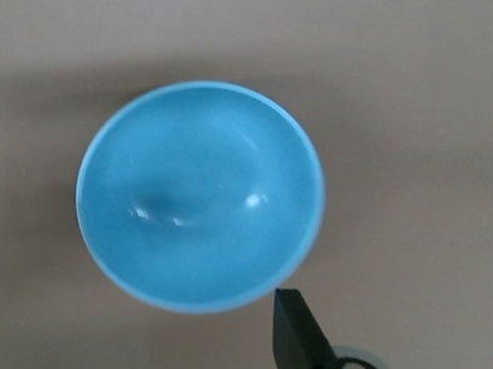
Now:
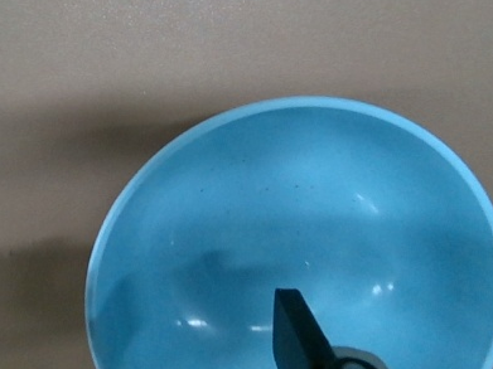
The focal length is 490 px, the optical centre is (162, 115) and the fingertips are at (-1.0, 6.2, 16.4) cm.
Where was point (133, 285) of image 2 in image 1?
[105, 189]
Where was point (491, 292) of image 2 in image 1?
[310, 199]
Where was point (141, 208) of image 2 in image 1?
[112, 142]
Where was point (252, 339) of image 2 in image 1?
[175, 226]
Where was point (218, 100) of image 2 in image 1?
[164, 76]
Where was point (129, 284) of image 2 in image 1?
[102, 188]
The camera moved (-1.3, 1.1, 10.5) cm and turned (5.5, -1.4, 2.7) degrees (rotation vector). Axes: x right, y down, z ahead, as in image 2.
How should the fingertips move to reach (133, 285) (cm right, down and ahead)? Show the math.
In image 1: (105, 189)
Lens distortion: small
Corrected for the turn = (105, 189) rotated by (-5.5, 1.4, -2.7) degrees = (121, 240)
Shift in y = 240 - 285 = -45 px
Pixels from centre = 240 - 115 = 125 px
Depth = (focal length * move down - pixels from centre * move ahead) / shift = (490 * 1.1 - 125 * 10.5) / (-45) = (539 - 1312.5) / (-45) = -773.5 / (-45) = 17.2 cm
Right of the camera = (x - centre x) * depth / focal length = (133 - 162) * 17.2 / 490 = -1.0 cm
Down from the camera = (y - centre y) * depth / focal length = (285 - 115) * 17.2 / 490 = 6.0 cm
From the fingertips = (right, down, depth) - fingertips = (-1.0, 6.0, 17.2) - (-1.0, 6.2, 16.4) = (0.0, -0.2, 0.8) cm
If I closed now, would that point be between the fingertips? maybe
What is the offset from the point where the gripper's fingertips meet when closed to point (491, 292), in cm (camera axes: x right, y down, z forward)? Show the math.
In image 1: (310, 199)
Lens distortion: small
Corrected for the turn = (310, 199) rotated by (-5.5, 1.4, -2.7) degrees = (331, 242)
Shift in x = 331 - 491 = -160 px
Pixels from centre = 331 - 162 = 169 px
Depth = (focal length * move right - pixels from centre * move ahead) / shift = (490 * (-1.3) - 169 * 10.5) / (-160) = (-637 - 1774.5) / (-160) = -2411.5 / (-160) = 15.1 cm
Right of the camera ~ 10.2 cm
Down from the camera ~ 5.6 cm
From the fingertips = (right, down, depth) - fingertips = (10.2, 5.6, 15.1) - (-1.0, 6.2, 16.4) = (11.2, -0.6, -1.3) cm
If I closed now, would that point be between the fingertips? no
